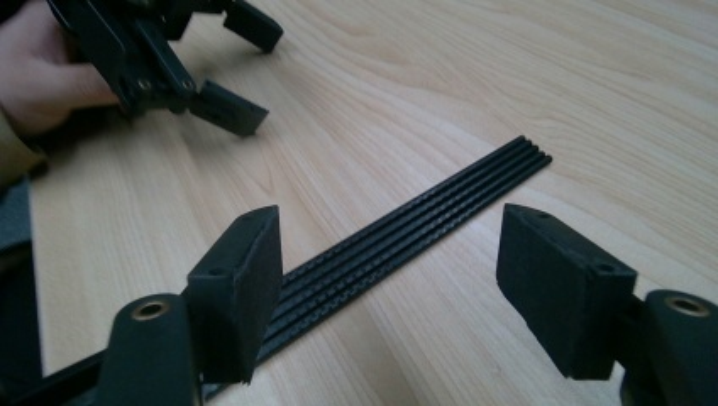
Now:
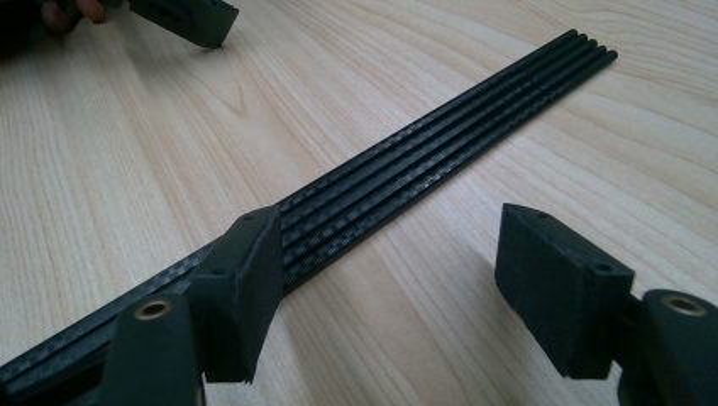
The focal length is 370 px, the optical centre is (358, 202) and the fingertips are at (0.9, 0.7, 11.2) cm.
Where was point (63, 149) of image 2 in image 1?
[137, 215]
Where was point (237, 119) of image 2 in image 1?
[267, 197]
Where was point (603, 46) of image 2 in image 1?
[543, 151]
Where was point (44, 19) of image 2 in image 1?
[122, 108]
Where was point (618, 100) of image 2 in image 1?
[551, 195]
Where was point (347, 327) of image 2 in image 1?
[343, 362]
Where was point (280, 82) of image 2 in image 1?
[299, 167]
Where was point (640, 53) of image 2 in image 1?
[571, 156]
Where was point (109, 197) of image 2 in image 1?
[172, 255]
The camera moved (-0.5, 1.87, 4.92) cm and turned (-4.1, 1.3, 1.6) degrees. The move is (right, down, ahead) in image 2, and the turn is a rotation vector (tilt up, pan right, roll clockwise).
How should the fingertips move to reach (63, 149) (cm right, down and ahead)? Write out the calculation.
Match in image 1: (137, 215)
Lens distortion: small
Without the rotation = (137, 215) rotated by (4.1, -1.3, -1.6) degrees = (126, 195)
Parallax in x = 126 - 63 = 63 px
Pixels from centre = 126 - 358 = -232 px
Depth = (focal length * move right - pixels from centre * move ahead) / parallax = (370 * (-0.5) - (-232) * 4.92) / 63 = (-185 - (-1141.44)) / 63 = 956.44 / 63 = 15.2 cm
Right of the camera ≈ -12.3 cm
Down from the camera ≈ -2.2 cm
Offset = (right, down, depth) - fingertips = (-12.3, -2.2, 15.2) - (0.9, 0.7, 11.2) = (-13.2, -2.9, 4.0) cm
Between the fingers? no
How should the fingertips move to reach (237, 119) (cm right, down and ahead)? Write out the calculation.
Match in image 1: (267, 197)
Lens distortion: small
Without the rotation = (267, 197) rotated by (4.1, -1.3, -1.6) degrees = (257, 173)
Parallax in y = 173 - 119 = 54 px
Pixels from centre = 173 - 202 = -29 px
Depth = (focal length * move down - pixels from centre * move ahead) / parallax = (370 * 1.87 - (-29) * 4.92) / 54 = (691.9 - (-142.68)) / 54 = 834.58 / 54 = 15.5 cm
Right of the camera = (x - centre x) * depth / focal length = (237 - 358) * 15.5 / 370 = -5.1 cm
Down from the camera = (y - centre y) * depth / focal length = (119 - 202) * 15.5 / 370 = -3.5 cm
Offset = (right, down, depth) - fingertips = (-5.1, -3.5, 15.5) - (0.9, 0.7, 11.2) = (-6.0, -4.2, 4.3) cm
Between the fingers? no
